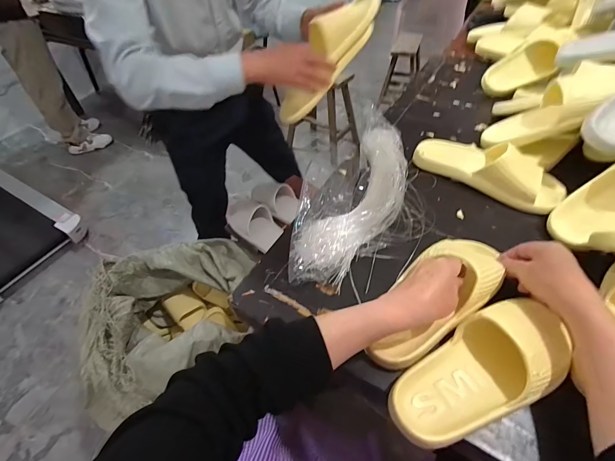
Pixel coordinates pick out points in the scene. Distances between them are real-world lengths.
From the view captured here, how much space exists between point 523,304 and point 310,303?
27.8cm

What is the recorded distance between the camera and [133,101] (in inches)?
25.51

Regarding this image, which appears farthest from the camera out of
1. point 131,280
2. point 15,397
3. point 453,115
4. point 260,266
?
point 15,397

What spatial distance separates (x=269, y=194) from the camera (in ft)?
3.625

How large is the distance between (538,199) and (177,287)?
962 mm

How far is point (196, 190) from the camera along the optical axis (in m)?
1.201

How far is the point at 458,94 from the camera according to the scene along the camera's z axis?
0.848 meters

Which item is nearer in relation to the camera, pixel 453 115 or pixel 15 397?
pixel 453 115

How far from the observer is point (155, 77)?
624 mm

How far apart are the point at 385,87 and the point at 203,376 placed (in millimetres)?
2755

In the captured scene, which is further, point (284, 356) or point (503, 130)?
point (503, 130)

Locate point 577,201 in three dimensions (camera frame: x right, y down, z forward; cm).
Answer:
(41.1, -4.4, 50.1)

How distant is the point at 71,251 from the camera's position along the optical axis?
184.9 cm

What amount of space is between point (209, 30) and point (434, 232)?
2.309 feet

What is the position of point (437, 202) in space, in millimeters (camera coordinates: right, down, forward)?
(234, -50, 585)

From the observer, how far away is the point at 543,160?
63.5 centimetres

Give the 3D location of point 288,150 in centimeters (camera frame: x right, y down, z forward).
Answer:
(-8.4, -35.1, 141.5)

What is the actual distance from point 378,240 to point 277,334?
23.0 cm

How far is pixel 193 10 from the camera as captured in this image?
72.2 cm

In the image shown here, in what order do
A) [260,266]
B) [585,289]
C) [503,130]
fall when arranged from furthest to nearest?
[503,130]
[260,266]
[585,289]

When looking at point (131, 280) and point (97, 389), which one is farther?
point (131, 280)

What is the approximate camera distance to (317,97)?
701 mm

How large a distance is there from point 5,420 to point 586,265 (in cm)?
183.0
